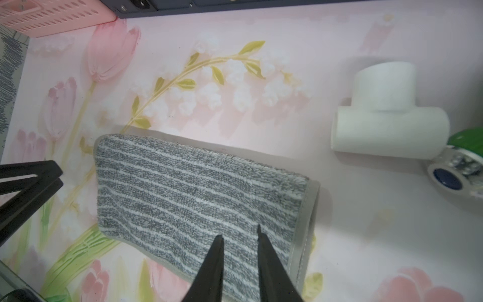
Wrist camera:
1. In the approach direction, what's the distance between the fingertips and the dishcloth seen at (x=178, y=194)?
83 mm forward.
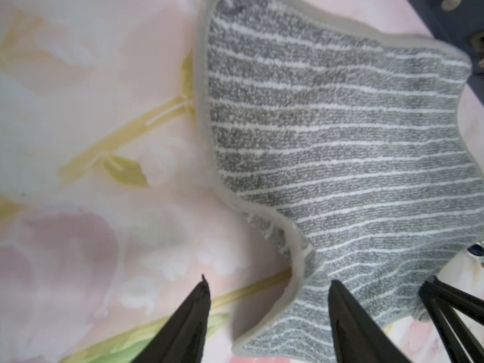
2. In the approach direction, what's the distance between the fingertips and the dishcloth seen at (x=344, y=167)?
67 mm forward.
